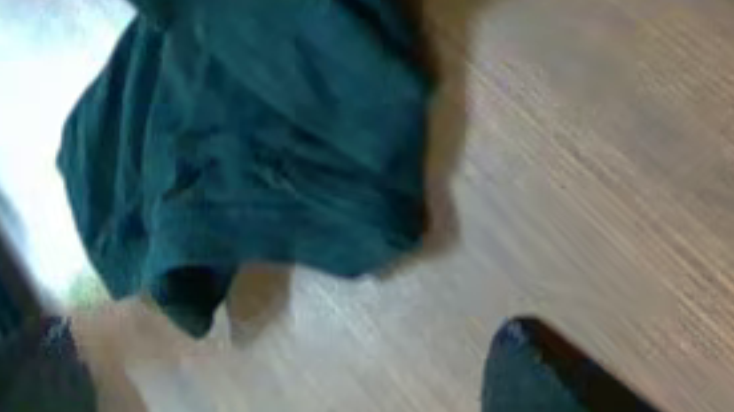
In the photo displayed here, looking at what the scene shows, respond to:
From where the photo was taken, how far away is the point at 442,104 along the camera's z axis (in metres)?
0.310

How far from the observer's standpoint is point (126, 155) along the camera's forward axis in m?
0.383

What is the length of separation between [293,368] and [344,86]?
11.5cm

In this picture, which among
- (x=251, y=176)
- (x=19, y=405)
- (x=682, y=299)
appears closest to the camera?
(x=19, y=405)

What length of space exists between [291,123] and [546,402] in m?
0.248

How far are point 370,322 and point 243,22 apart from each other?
0.123 metres

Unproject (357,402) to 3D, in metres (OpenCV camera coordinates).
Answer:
(-0.004, 0.073, 0.330)

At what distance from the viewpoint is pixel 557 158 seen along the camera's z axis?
286 mm

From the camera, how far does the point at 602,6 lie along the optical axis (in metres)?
0.278

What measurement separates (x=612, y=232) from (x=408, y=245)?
7.2 cm

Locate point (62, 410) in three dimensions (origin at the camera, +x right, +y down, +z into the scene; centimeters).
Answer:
(-3.5, 2.3, 9.6)

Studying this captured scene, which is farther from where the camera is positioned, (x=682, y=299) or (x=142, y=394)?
(x=142, y=394)

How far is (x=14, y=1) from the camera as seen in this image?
46.9 cm

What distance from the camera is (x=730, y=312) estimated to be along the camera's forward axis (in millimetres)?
257

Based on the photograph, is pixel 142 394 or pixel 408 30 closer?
pixel 408 30

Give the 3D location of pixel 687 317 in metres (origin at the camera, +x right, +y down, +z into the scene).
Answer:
(0.093, 0.032, 0.263)

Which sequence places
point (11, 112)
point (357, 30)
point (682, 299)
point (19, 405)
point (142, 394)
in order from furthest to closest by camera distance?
point (11, 112) > point (142, 394) > point (357, 30) > point (682, 299) > point (19, 405)

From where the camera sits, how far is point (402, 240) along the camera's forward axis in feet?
1.026

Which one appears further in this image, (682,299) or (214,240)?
(214,240)

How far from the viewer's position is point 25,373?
8.2 centimetres

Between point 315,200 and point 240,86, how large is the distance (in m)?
0.056

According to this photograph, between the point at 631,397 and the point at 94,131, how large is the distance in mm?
353

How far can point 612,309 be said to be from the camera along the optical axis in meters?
0.276
